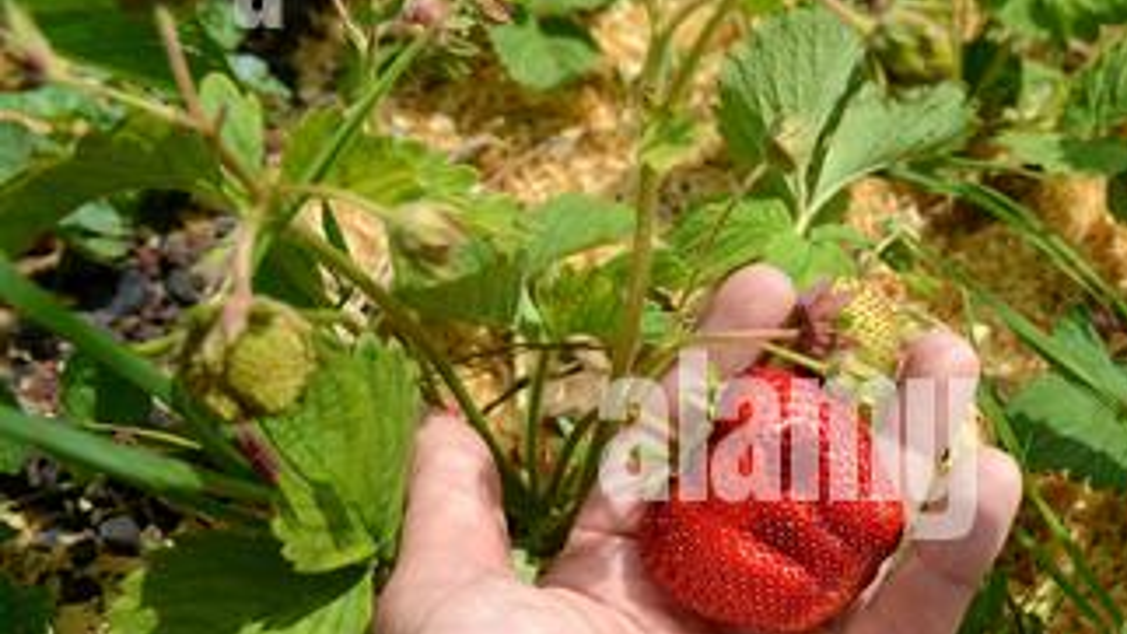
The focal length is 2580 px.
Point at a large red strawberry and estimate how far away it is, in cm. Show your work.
Position in the image: (778, 527)
Edge pixels: (715, 621), (838, 397)
Size in pixels = √((838 - 715)² + (621 - 397)²) = 256 px
Real size ≈ 4.4 cm
Distance = focal length × real size / size in pixels = 2580 × 4.4 / 256 = 44.3 cm
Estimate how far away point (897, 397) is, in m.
0.456
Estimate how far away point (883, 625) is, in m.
0.450
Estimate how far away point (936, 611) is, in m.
0.445
